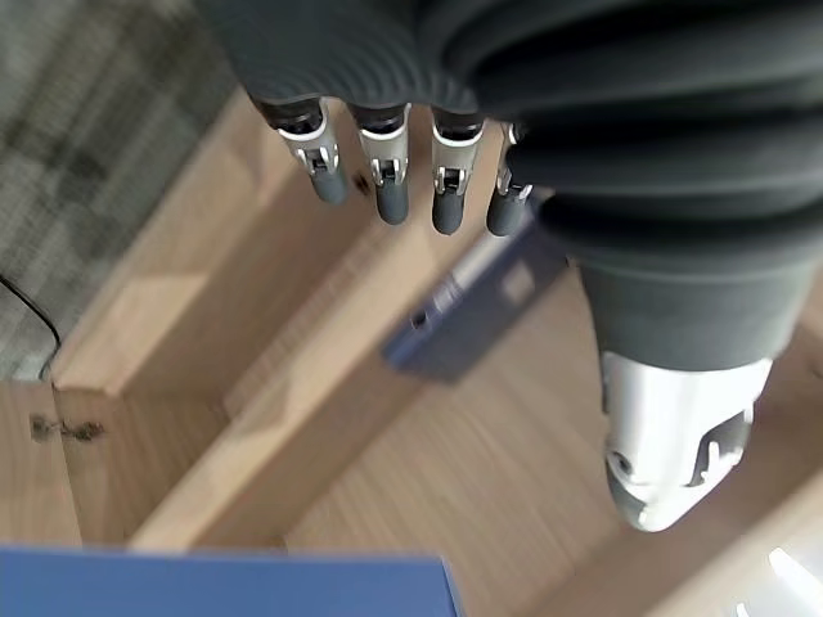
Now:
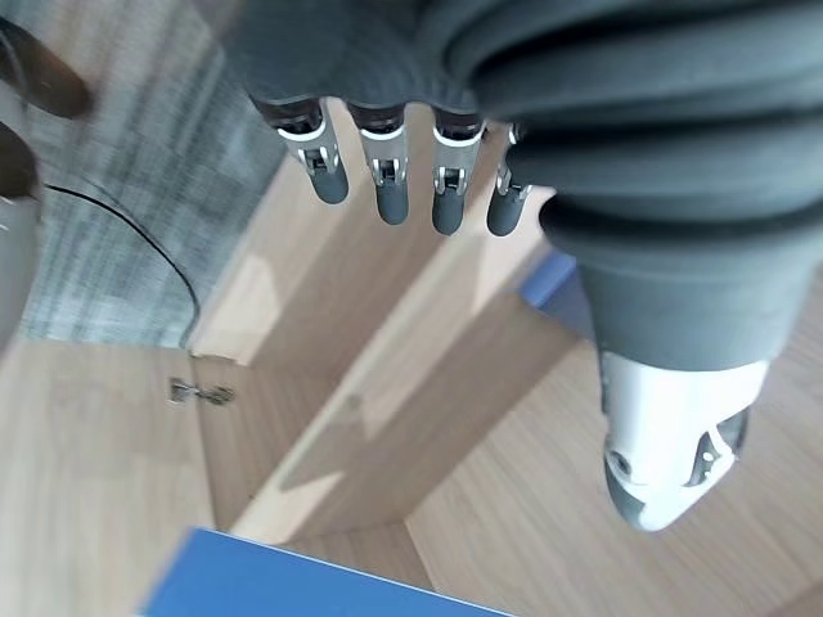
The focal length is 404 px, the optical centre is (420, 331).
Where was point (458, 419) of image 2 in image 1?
[334, 450]
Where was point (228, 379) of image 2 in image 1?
[96, 413]
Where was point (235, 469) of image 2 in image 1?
[108, 508]
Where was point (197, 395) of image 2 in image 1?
[62, 432]
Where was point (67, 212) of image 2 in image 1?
out of view
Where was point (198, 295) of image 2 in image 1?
[60, 328]
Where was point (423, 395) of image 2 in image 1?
[300, 436]
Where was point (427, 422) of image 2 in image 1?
[305, 456]
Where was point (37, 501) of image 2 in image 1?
out of view
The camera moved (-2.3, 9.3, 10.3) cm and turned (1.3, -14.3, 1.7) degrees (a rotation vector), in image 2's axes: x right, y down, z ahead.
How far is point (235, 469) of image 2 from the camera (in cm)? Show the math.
Match in image 1: (108, 508)
Lens distortion: small
Without the rotation = (108, 508) rotated by (-1.3, 14.3, -1.7) degrees = (248, 500)
Shift in y = 500 − 469 = 31 px
Pixels from centre = 500 − 331 = 169 px
Depth = (focal length × move down − pixels from centre × move ahead) / shift = (404 × 9.3 − 169 × 10.3) / 31 = (3757.2 − 1740.7) / 31 = 2016.5 / 31 = 65.0 cm
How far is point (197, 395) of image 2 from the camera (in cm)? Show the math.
Match in image 1: (62, 432)
Lens distortion: small
Without the rotation = (62, 432) rotated by (-1.3, 14.3, -1.7) degrees = (213, 433)
Shift in y = 433 − 395 = 38 px
Pixels from centre = 433 − 331 = 102 px
Depth = (focal length × move down − pixels from centre × move ahead) / shift = (404 × 9.3 − 102 × 10.3) / 38 = (3757.2 − 1050.6) / 38 = 2706.6 / 38 = 71.2 cm
